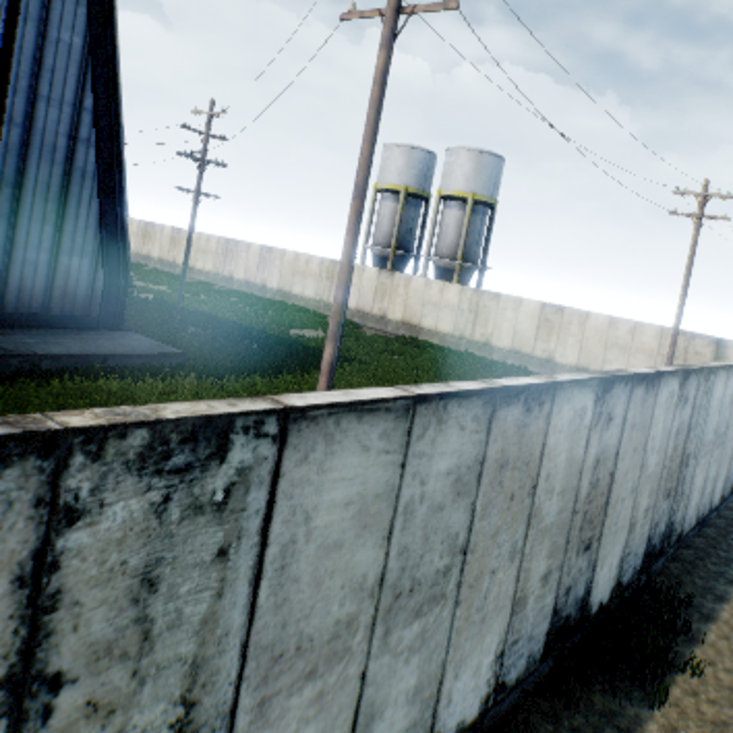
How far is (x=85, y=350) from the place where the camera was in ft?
60.3

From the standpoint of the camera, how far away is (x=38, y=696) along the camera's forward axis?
3029 millimetres

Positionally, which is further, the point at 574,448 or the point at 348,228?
the point at 348,228

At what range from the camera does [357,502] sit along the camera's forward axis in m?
4.43

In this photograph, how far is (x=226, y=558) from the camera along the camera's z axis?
3663 mm

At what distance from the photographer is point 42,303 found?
800 inches

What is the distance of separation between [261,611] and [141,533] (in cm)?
110

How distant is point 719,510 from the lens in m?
15.7

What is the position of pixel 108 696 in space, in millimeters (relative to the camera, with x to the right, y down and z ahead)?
(-1179, 1500, 3315)

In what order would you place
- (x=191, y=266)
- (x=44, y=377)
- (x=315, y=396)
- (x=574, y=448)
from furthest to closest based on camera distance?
(x=191, y=266) → (x=44, y=377) → (x=574, y=448) → (x=315, y=396)

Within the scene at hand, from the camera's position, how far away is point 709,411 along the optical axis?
12.5 metres

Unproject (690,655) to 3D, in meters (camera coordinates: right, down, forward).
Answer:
(4.56, 3.98, 9.56)

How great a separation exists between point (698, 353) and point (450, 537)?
27377 millimetres

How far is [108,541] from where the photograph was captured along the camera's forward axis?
3.08 m

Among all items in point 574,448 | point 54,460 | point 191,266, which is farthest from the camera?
point 191,266

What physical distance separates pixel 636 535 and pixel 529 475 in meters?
4.70

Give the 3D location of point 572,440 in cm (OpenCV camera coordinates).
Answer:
(225, 76, 720)

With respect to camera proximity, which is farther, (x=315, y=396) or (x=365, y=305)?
(x=365, y=305)

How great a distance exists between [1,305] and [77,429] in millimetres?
19168

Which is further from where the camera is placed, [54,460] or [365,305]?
[365,305]

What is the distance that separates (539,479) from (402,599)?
2.21 metres

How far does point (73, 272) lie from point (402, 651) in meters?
18.7

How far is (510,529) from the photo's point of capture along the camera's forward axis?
254 inches
